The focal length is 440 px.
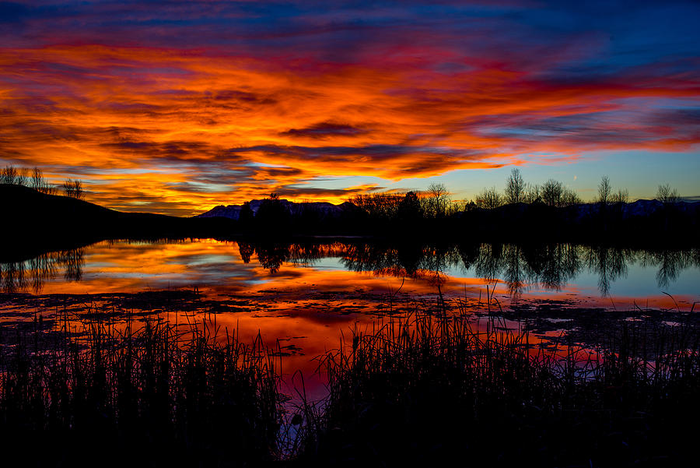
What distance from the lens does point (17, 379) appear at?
6742mm

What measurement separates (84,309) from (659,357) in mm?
16564

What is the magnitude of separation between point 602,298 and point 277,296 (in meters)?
14.8

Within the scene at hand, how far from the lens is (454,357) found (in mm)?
7383

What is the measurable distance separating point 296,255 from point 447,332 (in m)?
37.8

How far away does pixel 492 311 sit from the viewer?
1575 cm

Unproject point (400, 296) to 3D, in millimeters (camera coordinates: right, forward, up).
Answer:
(2264, 19625, -2765)

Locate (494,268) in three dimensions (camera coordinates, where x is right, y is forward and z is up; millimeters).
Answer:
(10841, 33188, -2571)

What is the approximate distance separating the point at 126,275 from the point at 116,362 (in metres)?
22.5

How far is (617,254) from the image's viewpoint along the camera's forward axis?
160ft

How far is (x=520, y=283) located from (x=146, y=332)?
21870mm

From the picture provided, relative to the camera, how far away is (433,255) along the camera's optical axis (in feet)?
148

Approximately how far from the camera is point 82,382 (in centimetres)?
669

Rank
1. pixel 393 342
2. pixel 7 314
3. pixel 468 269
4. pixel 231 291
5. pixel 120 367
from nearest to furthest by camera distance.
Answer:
pixel 120 367, pixel 393 342, pixel 7 314, pixel 231 291, pixel 468 269

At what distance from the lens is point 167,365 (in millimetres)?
7121

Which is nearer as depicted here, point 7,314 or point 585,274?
point 7,314

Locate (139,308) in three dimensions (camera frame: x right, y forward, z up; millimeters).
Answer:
(-7674, 16109, -2723)

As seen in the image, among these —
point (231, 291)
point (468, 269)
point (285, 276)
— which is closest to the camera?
point (231, 291)

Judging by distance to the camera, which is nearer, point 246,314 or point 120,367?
point 120,367

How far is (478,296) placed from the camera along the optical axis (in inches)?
792

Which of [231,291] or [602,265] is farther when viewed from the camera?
[602,265]

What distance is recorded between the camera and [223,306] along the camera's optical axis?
17.3m

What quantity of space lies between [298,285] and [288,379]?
1452 cm
